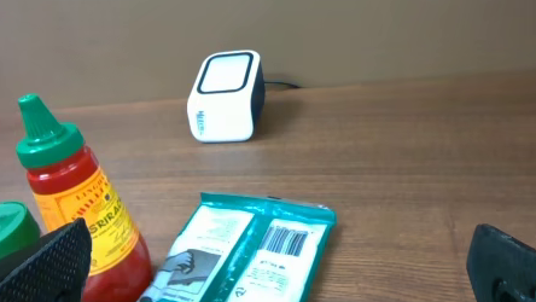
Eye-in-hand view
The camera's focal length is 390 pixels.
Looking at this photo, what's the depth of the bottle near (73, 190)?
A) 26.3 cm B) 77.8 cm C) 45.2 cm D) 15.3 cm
A) 26.3 cm
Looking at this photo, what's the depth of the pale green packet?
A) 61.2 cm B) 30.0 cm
B) 30.0 cm
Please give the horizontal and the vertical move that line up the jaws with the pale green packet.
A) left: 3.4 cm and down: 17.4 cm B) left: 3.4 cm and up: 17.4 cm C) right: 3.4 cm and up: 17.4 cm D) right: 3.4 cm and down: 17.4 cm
A) left: 3.4 cm and down: 17.4 cm
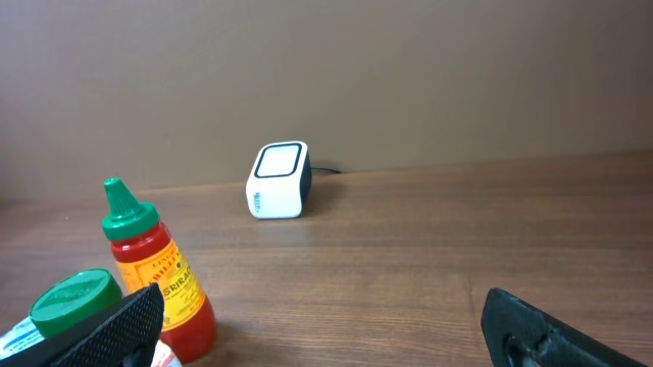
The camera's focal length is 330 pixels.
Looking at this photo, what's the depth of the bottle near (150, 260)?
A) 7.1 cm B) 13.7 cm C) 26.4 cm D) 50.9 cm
C) 26.4 cm
